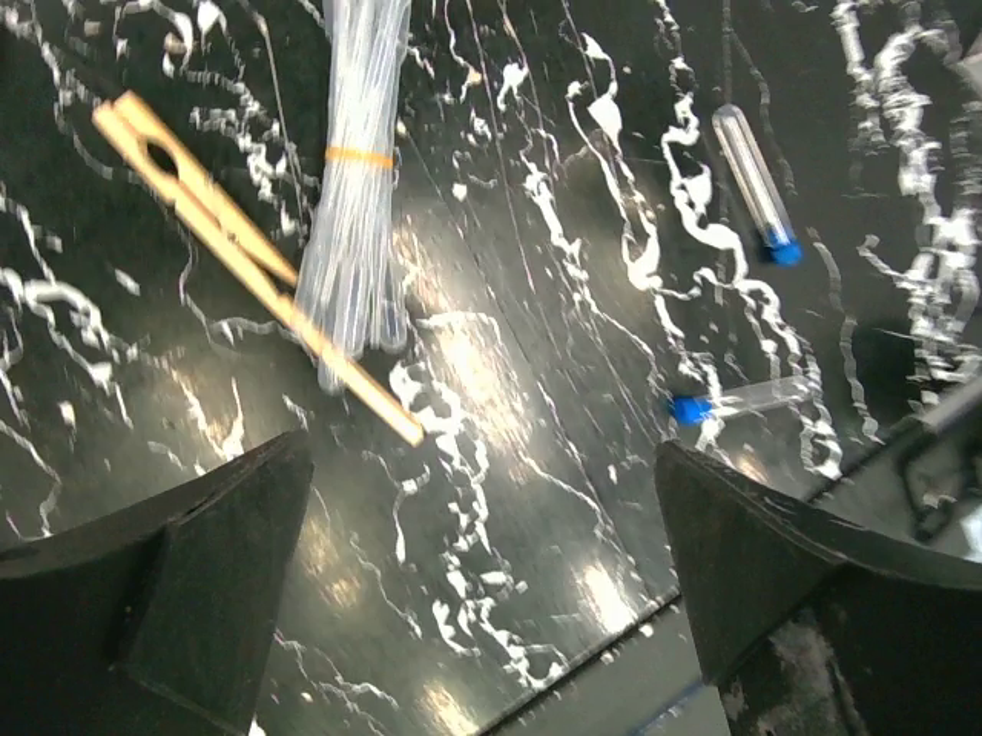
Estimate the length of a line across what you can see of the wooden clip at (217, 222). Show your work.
Real size ~ 17.9 cm
Edges: (106, 101), (420, 442)
Size in the image = sqrt((420 - 106)**2 + (442 - 101)**2) = 464 px
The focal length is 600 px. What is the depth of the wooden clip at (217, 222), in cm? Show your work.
Distance from the camera = focal length * real size / size in the image = 600 * 17.9 / 464 = 23.1 cm
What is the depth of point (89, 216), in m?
0.231
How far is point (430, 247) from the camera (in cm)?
27.1
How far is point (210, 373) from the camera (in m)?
0.255
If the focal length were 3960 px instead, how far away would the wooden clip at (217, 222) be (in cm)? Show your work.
Distance from the camera = focal length * real size / size in the image = 3960 * 17.9 / 464 = 152.8 cm
